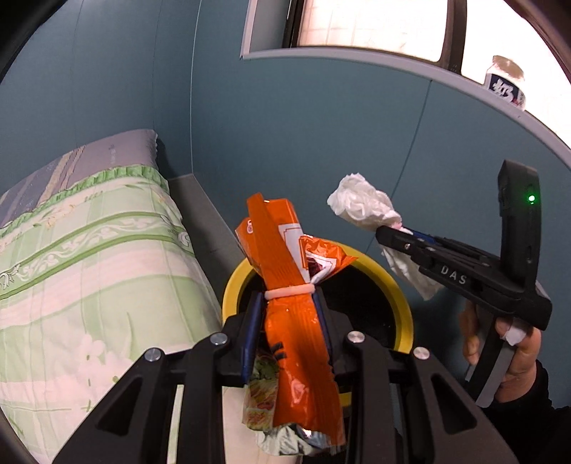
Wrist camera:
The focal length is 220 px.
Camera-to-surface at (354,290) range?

~38.0 centimetres

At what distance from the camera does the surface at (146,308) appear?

~24.8 centimetres

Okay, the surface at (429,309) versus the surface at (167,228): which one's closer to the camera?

The surface at (429,309)

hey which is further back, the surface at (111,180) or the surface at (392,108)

The surface at (111,180)

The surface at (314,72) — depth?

~38.6 centimetres

